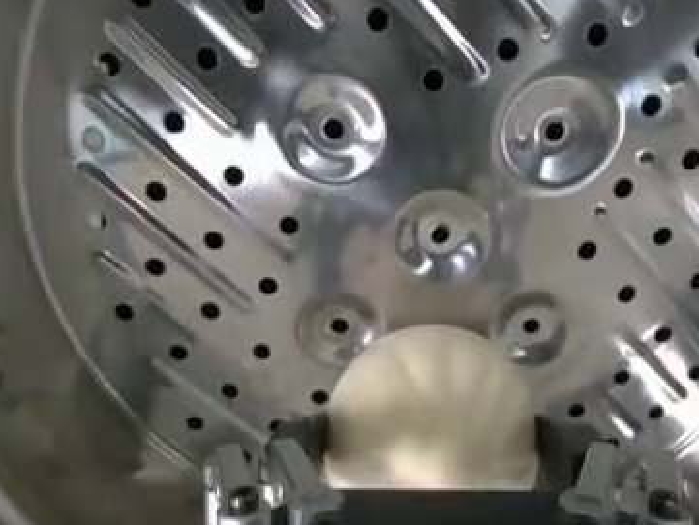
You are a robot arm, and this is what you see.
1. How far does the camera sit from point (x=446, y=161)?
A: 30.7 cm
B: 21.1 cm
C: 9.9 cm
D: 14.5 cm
B
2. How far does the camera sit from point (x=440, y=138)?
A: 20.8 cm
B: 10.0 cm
A
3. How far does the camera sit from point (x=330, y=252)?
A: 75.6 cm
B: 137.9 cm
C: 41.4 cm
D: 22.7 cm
D
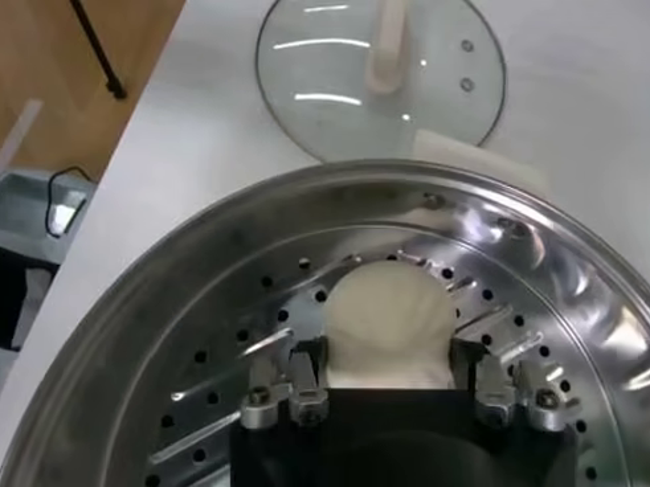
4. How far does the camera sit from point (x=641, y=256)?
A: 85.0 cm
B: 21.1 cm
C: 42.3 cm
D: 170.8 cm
C
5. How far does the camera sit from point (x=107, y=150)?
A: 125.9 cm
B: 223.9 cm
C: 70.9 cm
A
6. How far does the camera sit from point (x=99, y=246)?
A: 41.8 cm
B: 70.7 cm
A
